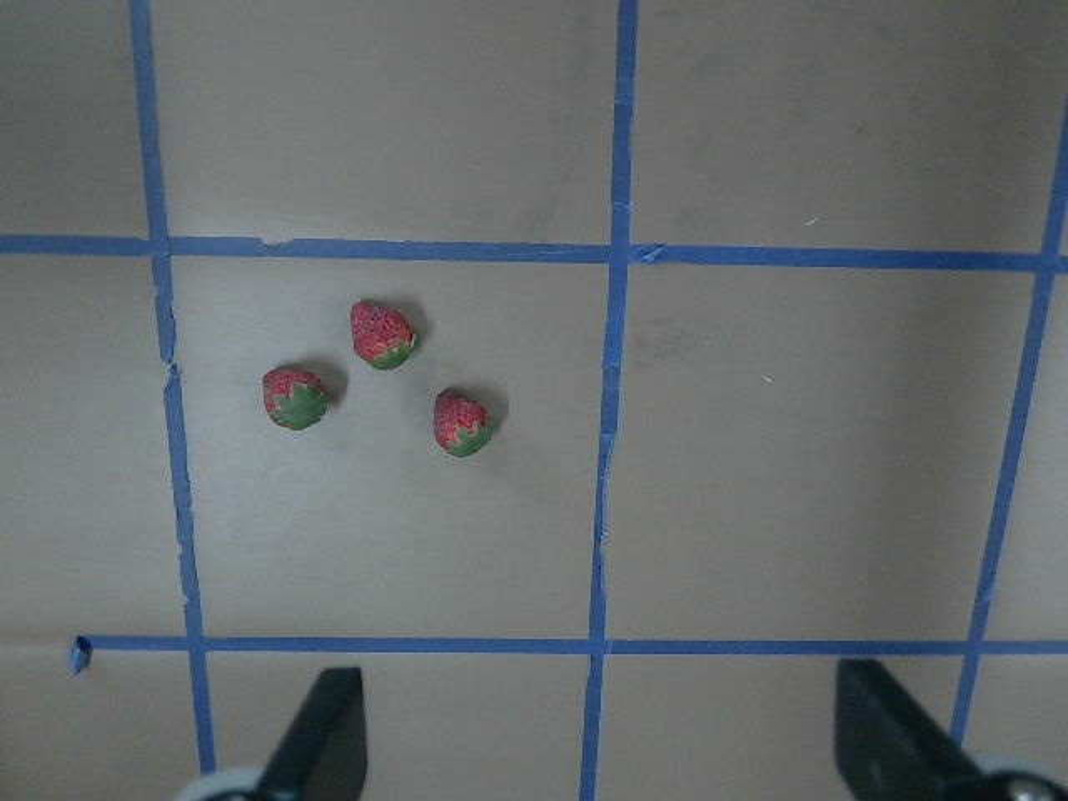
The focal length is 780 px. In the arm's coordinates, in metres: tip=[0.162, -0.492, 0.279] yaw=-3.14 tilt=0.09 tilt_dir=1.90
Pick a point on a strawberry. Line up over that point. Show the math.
Strawberry: at (294, 392)
Going straight down, the gripper lands at: (547, 411)
Error right in the picture: about -0.132 m
Error up in the picture: about 0.019 m
Picture right, in the arm's axes = (cos(yaw), sin(yaw)) = (cos(-3.14), sin(-3.14)) = (-1.000, -0.002)
Picture up, in the arm's axes = (-sin(yaw), cos(yaw)) = (0.002, -1.000)
Move = error right * picture right + error up * picture up = -0.132 * (-1.000, -0.002) + 0.019 * (0.002, -1.000) = (0.132, -0.019) m
Target = tip + move = (0.162, -0.492) + (0.132, -0.019) = (0.294, -0.511) m
Length of the move = sqrt(0.132^2 + (-0.019)^2) = 0.133 m
Lined up before moving (within 0.02 m)? 0.133 >= 0.02, so no
